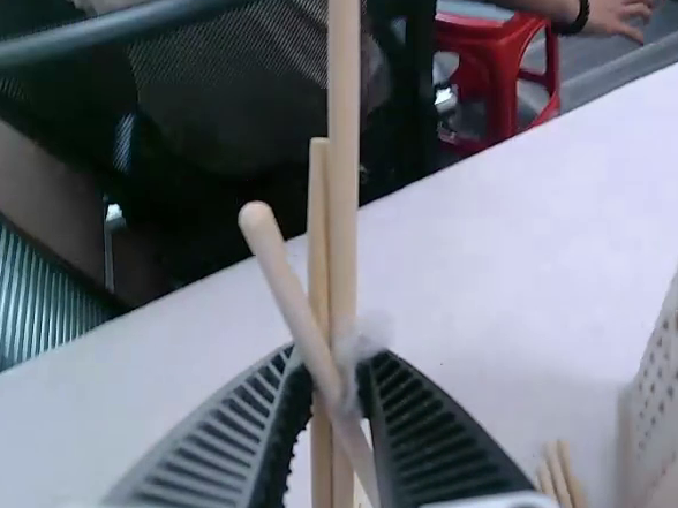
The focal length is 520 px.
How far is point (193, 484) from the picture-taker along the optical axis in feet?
0.29

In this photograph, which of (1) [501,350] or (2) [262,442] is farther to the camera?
(1) [501,350]

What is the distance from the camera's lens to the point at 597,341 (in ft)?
1.17

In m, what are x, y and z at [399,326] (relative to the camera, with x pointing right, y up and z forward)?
(0.045, -0.054, 0.389)

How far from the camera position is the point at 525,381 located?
35.2 centimetres

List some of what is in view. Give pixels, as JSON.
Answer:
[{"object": "red stool", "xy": [487, 60]}]

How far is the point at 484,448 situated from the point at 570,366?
29.0 centimetres

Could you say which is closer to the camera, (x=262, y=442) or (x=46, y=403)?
(x=262, y=442)

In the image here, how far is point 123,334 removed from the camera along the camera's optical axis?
1.427 feet

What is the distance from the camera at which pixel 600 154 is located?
1.415 ft

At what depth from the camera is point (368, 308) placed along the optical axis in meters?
0.40

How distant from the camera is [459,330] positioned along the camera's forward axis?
1.243ft

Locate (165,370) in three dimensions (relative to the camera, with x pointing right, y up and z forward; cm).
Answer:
(-13.6, -9.1, 41.0)

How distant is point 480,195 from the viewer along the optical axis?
0.43 m

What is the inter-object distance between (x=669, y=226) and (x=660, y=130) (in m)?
0.10

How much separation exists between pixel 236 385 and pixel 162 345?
1.100 ft

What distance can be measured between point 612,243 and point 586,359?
0.10 meters
